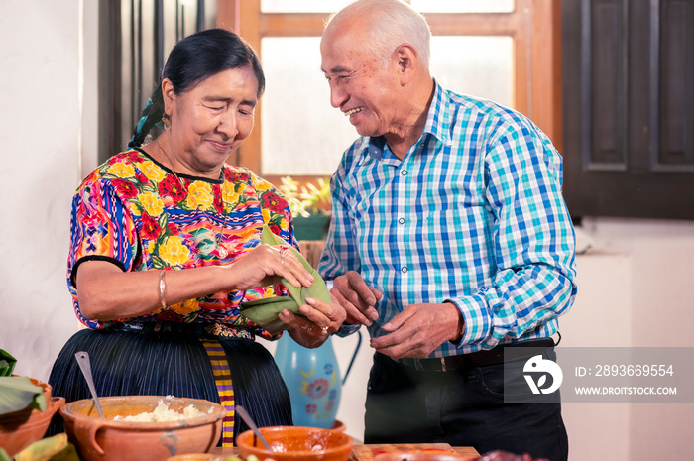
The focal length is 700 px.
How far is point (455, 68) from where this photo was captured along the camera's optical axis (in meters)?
3.54

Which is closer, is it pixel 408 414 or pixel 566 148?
pixel 408 414

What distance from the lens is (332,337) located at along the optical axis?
10.4 ft

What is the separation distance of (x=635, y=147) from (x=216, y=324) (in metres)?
2.01

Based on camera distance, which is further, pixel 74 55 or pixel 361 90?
pixel 74 55

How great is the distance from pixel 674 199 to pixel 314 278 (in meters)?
1.86

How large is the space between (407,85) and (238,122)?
1.41 ft

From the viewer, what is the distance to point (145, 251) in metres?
1.49

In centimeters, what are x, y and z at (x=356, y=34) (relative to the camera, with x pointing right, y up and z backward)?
(2, 48, -169)

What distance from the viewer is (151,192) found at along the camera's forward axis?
1553 millimetres

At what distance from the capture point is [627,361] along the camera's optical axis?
10.0 ft

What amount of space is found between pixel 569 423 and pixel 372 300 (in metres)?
1.85

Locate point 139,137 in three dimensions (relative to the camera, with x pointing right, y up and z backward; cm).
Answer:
(-52, 23, -172)

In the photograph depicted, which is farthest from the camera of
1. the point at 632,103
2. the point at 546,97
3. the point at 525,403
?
the point at 546,97

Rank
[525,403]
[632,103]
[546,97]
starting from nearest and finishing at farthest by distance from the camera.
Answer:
[525,403] < [632,103] < [546,97]

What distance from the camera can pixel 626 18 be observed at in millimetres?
2824

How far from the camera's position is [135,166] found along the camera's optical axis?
1581 millimetres

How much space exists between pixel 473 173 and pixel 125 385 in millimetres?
908

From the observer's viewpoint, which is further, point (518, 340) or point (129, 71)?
point (129, 71)

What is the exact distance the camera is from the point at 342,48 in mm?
1695

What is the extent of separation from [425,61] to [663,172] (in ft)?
4.66

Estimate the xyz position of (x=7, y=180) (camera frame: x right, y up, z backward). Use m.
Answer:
(-1.00, 0.15, -2.05)

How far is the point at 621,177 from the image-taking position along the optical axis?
9.50 feet
